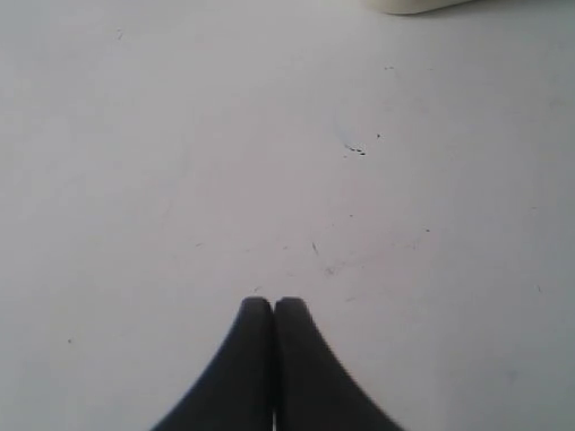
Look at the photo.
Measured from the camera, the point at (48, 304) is 29.5 centimeters away.
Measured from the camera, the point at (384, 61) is 36.6 centimeters away.
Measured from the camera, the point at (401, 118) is 32.8 centimeters away.
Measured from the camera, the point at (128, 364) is 26.2 centimeters away.
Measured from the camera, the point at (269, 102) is 36.4 centimeters away.
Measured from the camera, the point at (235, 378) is 8.5 centimeters away.
